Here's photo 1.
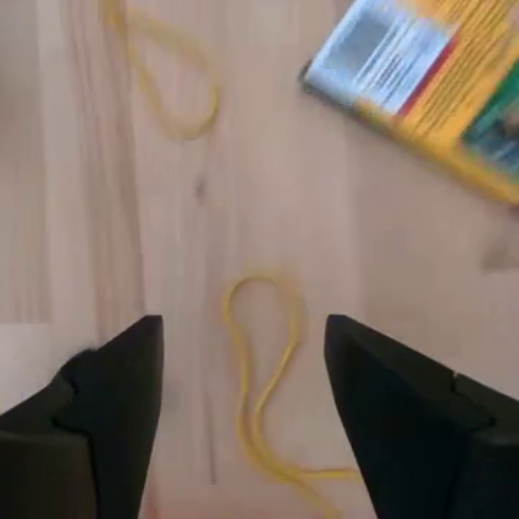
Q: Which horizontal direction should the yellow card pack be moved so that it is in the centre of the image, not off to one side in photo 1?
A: left
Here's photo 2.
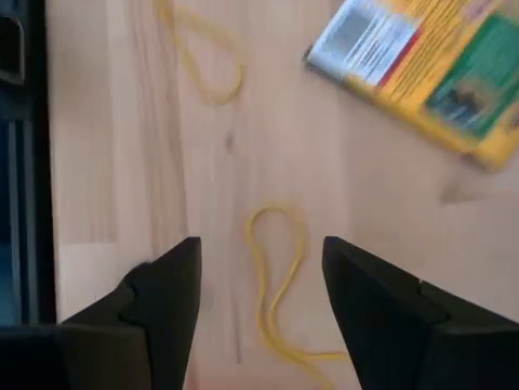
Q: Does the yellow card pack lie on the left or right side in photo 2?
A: right
